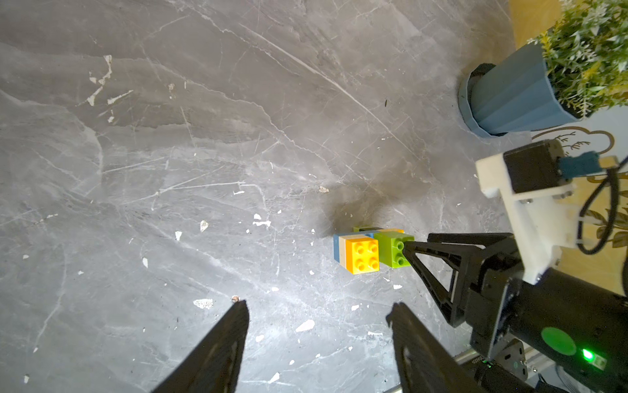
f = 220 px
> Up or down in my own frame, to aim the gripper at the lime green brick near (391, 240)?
Shift down.
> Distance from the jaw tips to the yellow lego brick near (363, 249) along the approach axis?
Approximately 13.3 centimeters.
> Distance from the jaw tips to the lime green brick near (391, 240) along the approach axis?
Approximately 13.6 centimeters.
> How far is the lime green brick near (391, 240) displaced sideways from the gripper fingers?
Close to 8.6 centimeters to the right.
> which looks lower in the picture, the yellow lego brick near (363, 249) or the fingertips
The fingertips are lower in the picture.
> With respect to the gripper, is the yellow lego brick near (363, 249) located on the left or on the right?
Right, I think.
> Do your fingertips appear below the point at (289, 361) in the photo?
No.
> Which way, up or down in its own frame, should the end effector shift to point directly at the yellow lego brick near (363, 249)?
It's down.
